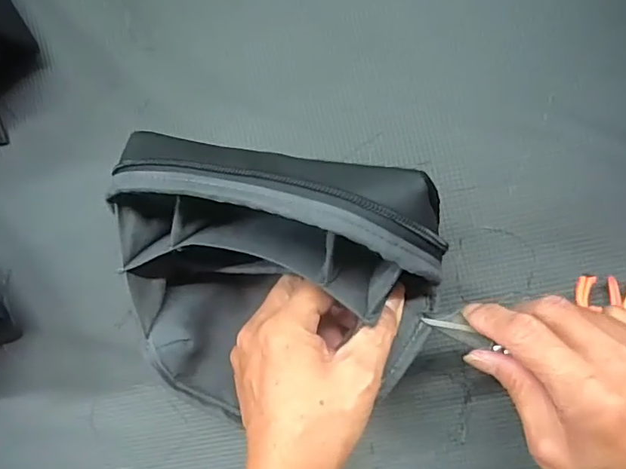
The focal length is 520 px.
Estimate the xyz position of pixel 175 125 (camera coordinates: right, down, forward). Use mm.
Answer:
(-101, -80, 376)

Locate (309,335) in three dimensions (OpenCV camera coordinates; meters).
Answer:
(-0.002, 0.046, 0.238)

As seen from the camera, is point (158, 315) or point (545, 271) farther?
point (545, 271)

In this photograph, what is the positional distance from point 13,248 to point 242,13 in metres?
0.247

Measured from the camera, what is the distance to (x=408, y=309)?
0.272m

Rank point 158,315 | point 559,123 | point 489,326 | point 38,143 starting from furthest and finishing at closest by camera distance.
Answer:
point 38,143 > point 559,123 > point 158,315 > point 489,326

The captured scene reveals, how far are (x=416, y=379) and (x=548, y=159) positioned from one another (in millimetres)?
167

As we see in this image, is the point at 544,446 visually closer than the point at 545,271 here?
Yes

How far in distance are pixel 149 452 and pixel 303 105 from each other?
0.911ft

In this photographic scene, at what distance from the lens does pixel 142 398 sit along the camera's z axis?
382 mm

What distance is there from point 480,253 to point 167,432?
0.257m

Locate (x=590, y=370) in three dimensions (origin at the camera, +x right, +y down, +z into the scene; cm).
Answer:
(10.8, 5.3, 21.2)

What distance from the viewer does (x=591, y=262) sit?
0.344 metres

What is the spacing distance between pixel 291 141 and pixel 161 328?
0.509 feet

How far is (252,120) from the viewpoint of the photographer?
0.366 m

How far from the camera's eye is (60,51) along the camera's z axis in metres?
0.375

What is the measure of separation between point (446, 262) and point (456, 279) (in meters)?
0.013

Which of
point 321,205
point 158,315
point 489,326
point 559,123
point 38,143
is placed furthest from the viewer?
point 38,143

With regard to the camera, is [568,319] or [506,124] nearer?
[568,319]

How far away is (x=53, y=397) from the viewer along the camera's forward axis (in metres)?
0.387

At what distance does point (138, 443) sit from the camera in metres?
0.381

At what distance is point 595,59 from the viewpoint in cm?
33.7

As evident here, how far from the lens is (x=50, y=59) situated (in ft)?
1.231
